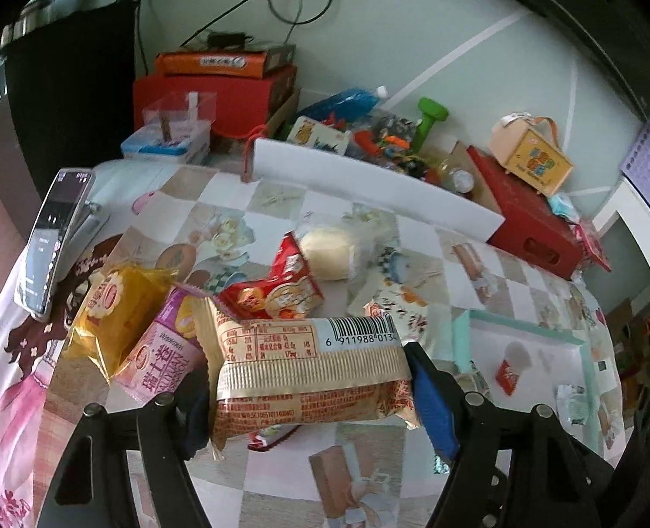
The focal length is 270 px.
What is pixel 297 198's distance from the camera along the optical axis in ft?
1.063

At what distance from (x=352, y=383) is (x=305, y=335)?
0.077 ft

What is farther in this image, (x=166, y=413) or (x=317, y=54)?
(x=317, y=54)

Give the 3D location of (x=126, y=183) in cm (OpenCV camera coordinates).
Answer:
(-27.2, -11.6, 28.4)

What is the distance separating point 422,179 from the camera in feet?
1.587

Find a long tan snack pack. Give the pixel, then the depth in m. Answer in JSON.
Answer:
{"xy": [308, 367], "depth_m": 0.086}

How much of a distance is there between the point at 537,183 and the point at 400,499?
2.368 ft

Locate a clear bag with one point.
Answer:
(330, 250)

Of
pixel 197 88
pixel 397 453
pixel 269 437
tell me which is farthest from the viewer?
pixel 197 88

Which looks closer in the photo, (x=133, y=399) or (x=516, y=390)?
(x=133, y=399)

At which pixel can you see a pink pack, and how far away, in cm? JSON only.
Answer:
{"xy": [161, 355], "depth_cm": 14.9}

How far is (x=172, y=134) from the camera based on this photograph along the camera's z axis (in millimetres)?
346

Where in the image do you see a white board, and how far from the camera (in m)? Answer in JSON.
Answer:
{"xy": [370, 189], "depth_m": 0.371}

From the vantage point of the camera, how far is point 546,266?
1.534 ft

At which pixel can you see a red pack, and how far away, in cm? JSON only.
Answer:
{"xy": [274, 294], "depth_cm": 18.4}

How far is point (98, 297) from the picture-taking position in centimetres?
14.8

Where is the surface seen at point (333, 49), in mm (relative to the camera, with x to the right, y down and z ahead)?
(24, -478, 455)

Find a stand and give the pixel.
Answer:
(84,229)

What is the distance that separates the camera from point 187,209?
274mm

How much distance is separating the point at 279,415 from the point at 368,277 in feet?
0.636

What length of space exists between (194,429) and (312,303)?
0.143 metres

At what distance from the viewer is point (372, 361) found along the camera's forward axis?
0.089 meters

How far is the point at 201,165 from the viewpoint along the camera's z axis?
0.430 m
